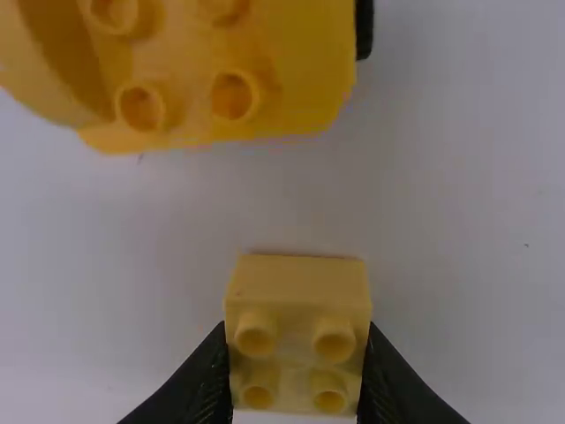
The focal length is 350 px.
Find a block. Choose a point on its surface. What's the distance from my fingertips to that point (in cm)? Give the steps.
Where the fingertips would meet: at (291, 340), depth ≈ 9.5 cm
Block: at (298, 311), depth ≈ 7.8 cm
Ahead = object depth - fingertip depth = 7.8 - 9.5 = -1.7 cm
Right of the fingertips ≈ 0.1 cm
Down from the fingertips ≈ -1.3 cm
Distance = √(ahead² + right² + down²) = √((-1.7)² + 0.1² + (-1.3)²) = 2.1 cm
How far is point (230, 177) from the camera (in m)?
0.086
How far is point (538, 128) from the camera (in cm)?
7.3
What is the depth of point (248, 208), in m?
0.088
